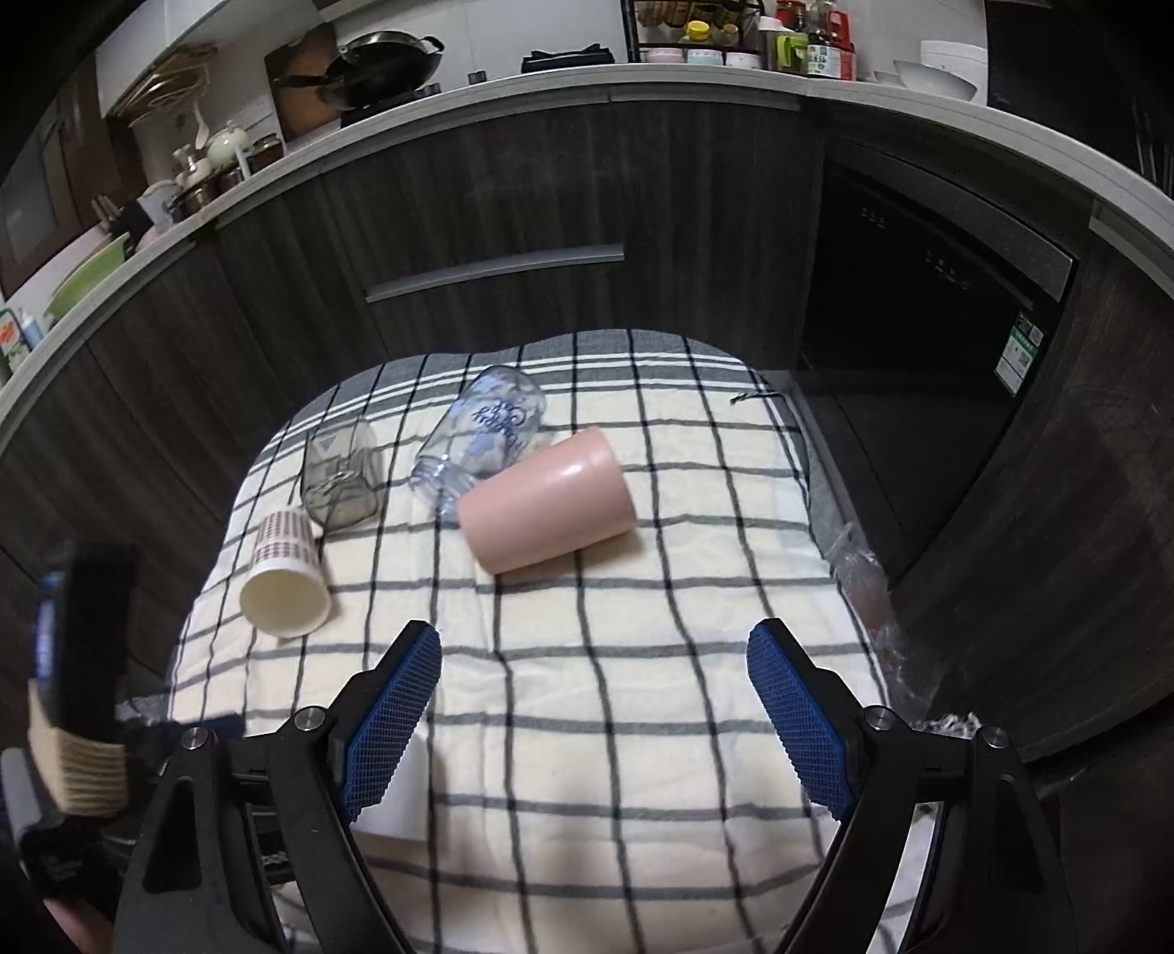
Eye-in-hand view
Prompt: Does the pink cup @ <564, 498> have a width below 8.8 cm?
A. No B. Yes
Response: B. Yes

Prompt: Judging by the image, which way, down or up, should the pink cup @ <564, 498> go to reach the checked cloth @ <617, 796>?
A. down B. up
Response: A. down

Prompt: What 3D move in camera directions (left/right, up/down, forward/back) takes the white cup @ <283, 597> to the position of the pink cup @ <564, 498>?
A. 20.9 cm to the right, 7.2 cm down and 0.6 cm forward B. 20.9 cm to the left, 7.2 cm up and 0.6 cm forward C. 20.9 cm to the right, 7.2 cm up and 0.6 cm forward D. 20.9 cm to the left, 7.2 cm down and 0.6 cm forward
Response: C. 20.9 cm to the right, 7.2 cm up and 0.6 cm forward

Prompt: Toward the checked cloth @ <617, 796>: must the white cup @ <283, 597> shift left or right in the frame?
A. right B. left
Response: A. right

